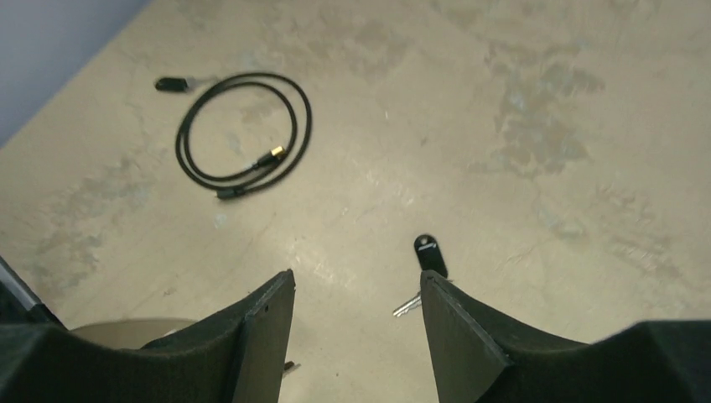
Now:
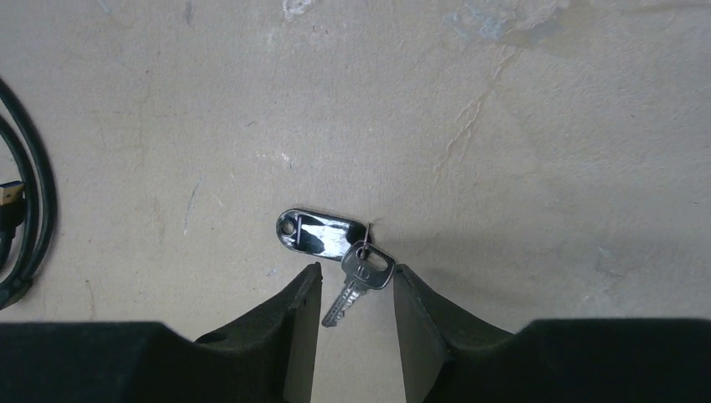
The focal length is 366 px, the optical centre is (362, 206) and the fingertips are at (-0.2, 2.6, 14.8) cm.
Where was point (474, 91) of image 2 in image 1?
[530, 242]
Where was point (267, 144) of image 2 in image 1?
[426, 210]
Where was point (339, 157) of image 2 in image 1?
[458, 234]
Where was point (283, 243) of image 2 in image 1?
[416, 248]
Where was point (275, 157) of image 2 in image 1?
[426, 217]
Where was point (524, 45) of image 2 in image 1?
[558, 237]
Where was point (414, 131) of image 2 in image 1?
[497, 243]
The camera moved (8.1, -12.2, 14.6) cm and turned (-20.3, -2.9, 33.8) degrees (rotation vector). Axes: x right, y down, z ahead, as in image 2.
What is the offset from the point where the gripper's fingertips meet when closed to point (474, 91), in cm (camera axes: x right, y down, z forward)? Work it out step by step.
In image 1: (530, 242)
Lens distortion: small
With the camera's turn undone = (530, 242) rotated by (20.3, 2.9, -33.8) degrees = (517, -1)
Disparity in y = -1 - 91 = -92 px
Pixels from centre = -1 - 206 = -207 px
Depth = (focal length * move down - pixels from centre * move ahead) / disparity = (366 * (-12.2) - (-207) * 14.6) / (-92) = (-4465.2 - (-3022.2)) / (-92) = -1443 / (-92) = 15.7 cm
Right of the camera = (x - centre x) * depth / focal length = (474 - 362) * 15.7 / 366 = 4.8 cm
Down from the camera = (y - centre y) * depth / focal length = (91 - 206) * 15.7 / 366 = -4.9 cm
Offset = (right, down, depth) - fingertips = (4.8, -4.9, 15.7) - (-0.2, 2.6, 14.8) = (5.0, -7.5, 0.9) cm
Between the fingers? no
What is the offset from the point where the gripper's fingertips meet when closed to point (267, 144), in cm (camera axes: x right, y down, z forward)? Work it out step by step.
In image 1: (426, 210)
Lens distortion: small
With the camera's turn undone = (426, 210) rotated by (20.3, 2.9, -33.8) degrees = (401, 36)
Disparity in x = 401 - 267 = 134 px
Pixels from centre = 401 - 362 = 39 px
Depth = (focal length * move right - pixels from centre * move ahead) / disparity = (366 * 8.1 - 39 * 14.6) / 134 = (2964.6 - 569.4) / 134 = 2395.2 / 134 = 17.9 cm
Right of the camera = (x - centre x) * depth / focal length = (267 - 362) * 17.9 / 366 = -4.6 cm
Down from the camera = (y - centre y) * depth / focal length = (144 - 206) * 17.9 / 366 = -3.0 cm
Offset = (right, down, depth) - fingertips = (-4.6, -3.0, 17.9) - (-0.2, 2.6, 14.8) = (-4.4, -5.6, 3.1) cm
Between the fingers? no
